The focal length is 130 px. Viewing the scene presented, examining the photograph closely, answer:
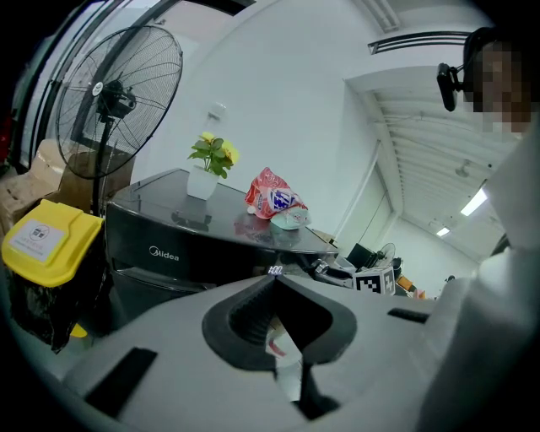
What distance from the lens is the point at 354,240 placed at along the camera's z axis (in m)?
2.776

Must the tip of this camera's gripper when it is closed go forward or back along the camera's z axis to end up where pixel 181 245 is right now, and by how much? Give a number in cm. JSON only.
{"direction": "forward", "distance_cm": 4.6}

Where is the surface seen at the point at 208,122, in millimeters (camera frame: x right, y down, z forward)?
(-409, -597, 665)

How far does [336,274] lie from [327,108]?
55.59 inches

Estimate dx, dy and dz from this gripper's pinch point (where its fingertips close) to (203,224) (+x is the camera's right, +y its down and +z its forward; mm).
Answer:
(-120, -39, 83)

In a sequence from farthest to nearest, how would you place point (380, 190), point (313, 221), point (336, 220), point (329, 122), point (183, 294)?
point (380, 190), point (336, 220), point (313, 221), point (329, 122), point (183, 294)

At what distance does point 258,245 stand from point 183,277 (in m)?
0.138

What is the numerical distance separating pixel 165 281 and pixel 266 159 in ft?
3.165

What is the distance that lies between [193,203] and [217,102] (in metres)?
0.829

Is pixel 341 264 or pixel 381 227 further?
pixel 381 227

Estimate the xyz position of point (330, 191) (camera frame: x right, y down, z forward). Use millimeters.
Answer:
(698, -288, 1438)

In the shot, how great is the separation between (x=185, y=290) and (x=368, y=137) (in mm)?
2355

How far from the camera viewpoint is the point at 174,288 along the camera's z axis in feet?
0.554

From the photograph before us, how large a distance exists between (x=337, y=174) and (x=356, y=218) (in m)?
1.462

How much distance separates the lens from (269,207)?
0.369m

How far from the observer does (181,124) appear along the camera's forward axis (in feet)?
1.945

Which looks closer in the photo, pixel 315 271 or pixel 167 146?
pixel 315 271

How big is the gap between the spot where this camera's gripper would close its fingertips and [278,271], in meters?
0.164

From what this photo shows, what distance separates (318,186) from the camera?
1.316 meters

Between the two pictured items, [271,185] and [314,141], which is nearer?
[271,185]

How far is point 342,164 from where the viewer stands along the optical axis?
1353 millimetres

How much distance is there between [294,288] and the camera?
0.081m

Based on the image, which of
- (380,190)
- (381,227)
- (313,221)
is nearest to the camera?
(313,221)

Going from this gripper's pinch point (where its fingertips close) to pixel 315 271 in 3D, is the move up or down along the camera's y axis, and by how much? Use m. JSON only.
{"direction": "down", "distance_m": 0.109}

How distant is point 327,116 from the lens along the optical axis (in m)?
1.005

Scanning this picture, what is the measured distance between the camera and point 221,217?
251 mm

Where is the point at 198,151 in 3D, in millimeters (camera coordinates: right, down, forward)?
(-152, -132, 226)
